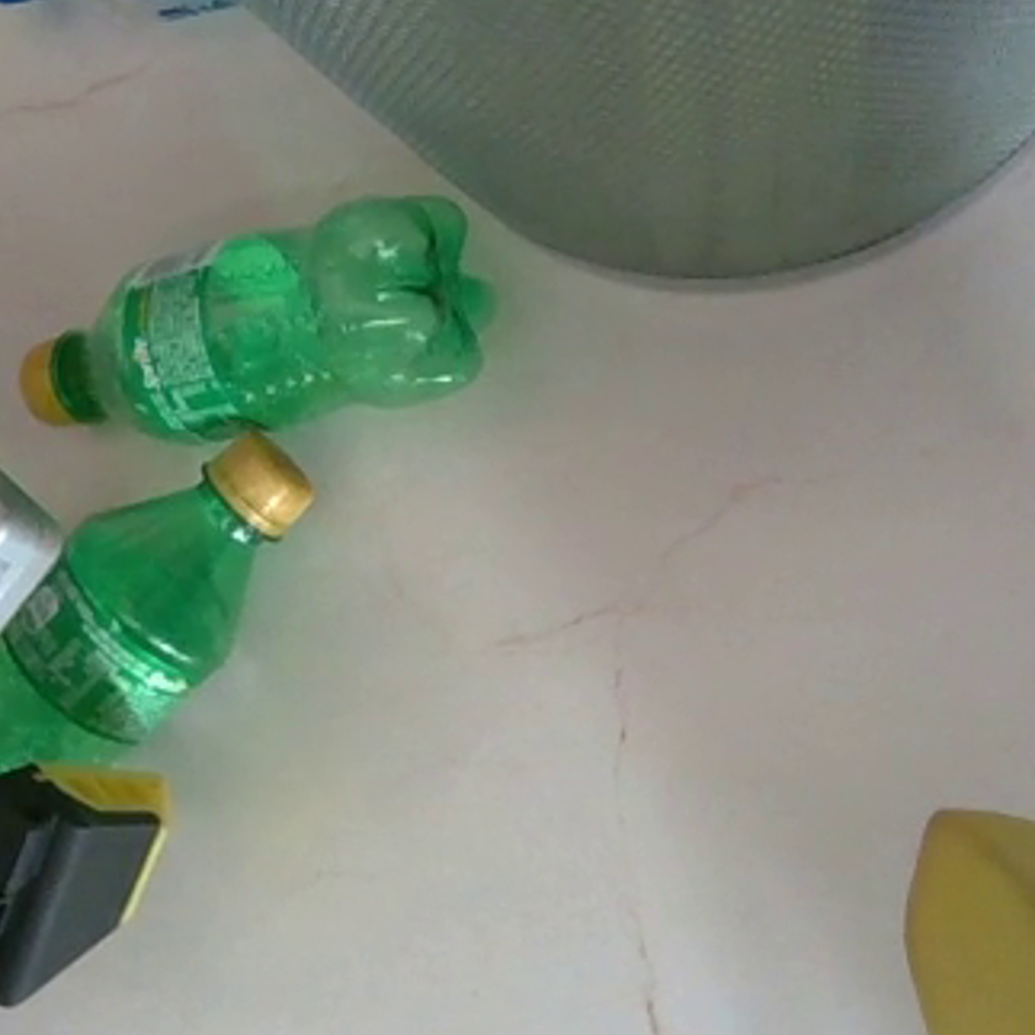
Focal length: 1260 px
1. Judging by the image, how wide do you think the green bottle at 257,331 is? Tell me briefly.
Around 57 mm, I'd say.
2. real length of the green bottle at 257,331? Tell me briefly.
Somewhere around 157 mm.
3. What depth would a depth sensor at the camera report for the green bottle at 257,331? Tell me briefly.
Depth: 361 mm.
